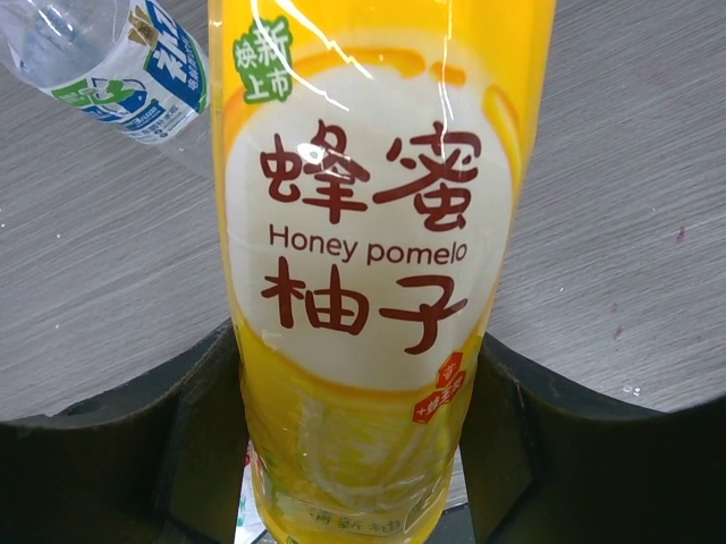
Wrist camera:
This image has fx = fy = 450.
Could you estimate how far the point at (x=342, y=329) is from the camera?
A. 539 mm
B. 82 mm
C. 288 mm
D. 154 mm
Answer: B. 82 mm
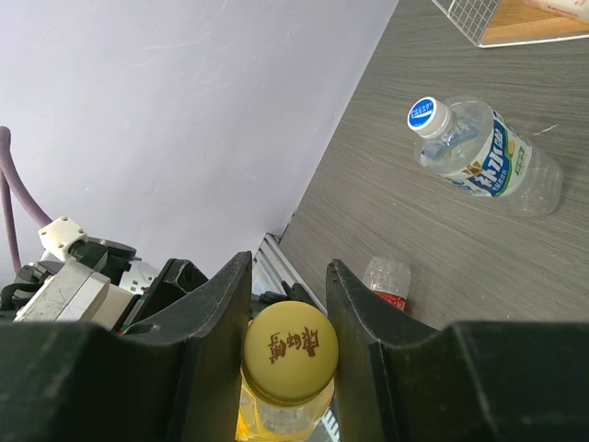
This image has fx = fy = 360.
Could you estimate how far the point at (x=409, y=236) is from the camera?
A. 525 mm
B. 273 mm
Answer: A. 525 mm
